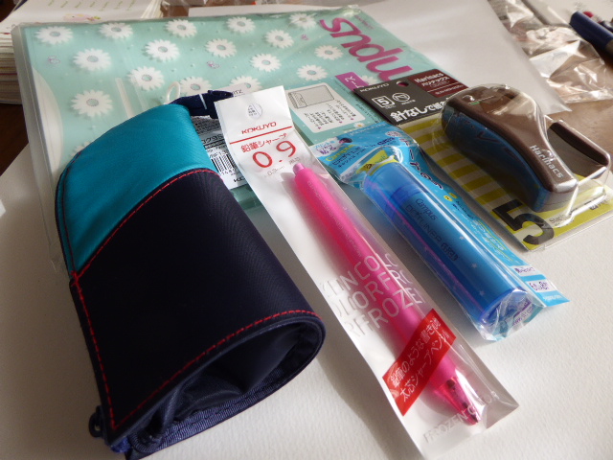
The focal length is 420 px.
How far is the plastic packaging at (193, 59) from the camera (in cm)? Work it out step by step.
Endpoints: (29, 141), (431, 61)
Actual span ≈ 29.9 cm
Span in the image = √((431 − 29)² + (141 − 61)²) = 410 px
Depth = focal length × actual span ÷ span in the image = 420 × 29.9 ÷ 410 = 30.6 cm
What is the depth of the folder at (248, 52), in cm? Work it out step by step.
Endpoints: (43, 208), (432, 62)
Actual span ≈ 30.2 cm
Span in the image = √((432 − 43)² + (208 − 62)²) = 415 px
Depth = focal length × actual span ÷ span in the image = 420 × 30.2 ÷ 415 = 30.6 cm
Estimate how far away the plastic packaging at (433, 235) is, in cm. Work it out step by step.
Endpoints: (343, 133), (527, 322)
Actual span ≈ 14.5 cm
Span in the image = √((527 − 343)² + (322 − 133)²) = 264 px
Depth = focal length × actual span ÷ span in the image = 420 × 14.5 ÷ 264 = 23.1 cm
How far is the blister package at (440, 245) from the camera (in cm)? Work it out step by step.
Endpoints: (346, 133), (529, 321)
Actual span ≈ 14.4 cm
Span in the image = √((529 − 346)² + (321 − 133)²) = 262 px
Depth = focal length × actual span ÷ span in the image = 420 × 14.4 ÷ 262 = 23.1 cm
